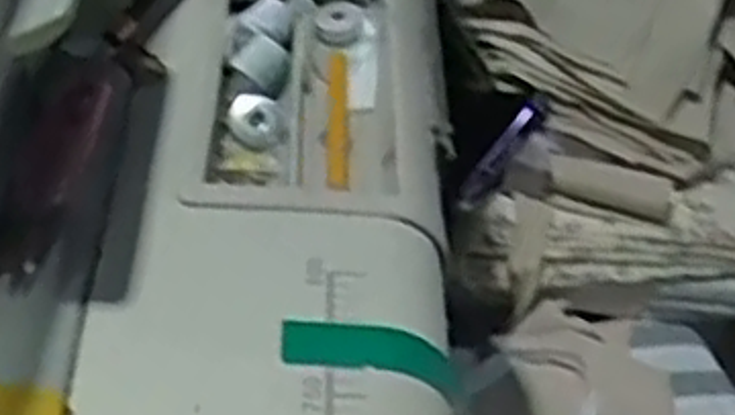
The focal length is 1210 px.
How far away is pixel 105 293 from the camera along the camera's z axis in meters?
0.381

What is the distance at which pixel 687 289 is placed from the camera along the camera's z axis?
0.888 m

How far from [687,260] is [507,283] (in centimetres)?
13.0

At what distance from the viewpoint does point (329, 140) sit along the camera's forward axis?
1.532 ft

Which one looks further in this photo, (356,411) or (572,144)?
(572,144)

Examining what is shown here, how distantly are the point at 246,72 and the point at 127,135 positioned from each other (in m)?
0.059

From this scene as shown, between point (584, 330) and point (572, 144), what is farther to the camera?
point (572, 144)

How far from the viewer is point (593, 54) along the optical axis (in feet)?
2.926

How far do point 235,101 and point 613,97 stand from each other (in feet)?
1.591

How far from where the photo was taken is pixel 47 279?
1.244ft

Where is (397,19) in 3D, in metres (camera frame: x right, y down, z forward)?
(0.012, -0.078, 0.504)

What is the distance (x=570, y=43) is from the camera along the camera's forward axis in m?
0.895

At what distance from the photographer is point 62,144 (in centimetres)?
40.2

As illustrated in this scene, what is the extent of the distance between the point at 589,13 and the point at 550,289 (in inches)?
7.88

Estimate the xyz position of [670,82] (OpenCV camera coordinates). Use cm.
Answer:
(22.0, -9.1, 89.2)

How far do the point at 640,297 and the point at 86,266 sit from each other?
22.51 inches

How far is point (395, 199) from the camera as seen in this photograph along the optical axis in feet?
1.388

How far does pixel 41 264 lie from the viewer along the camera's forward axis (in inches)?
14.97

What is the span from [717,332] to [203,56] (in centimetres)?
57.0

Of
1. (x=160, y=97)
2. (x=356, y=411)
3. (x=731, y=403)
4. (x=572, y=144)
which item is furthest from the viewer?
(x=572, y=144)

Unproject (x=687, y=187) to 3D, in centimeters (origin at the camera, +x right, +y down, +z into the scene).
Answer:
(23.2, -1.5, 89.5)

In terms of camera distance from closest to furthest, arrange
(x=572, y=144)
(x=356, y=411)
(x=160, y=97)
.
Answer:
(x=356, y=411) < (x=160, y=97) < (x=572, y=144)

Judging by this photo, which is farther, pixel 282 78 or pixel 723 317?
pixel 723 317
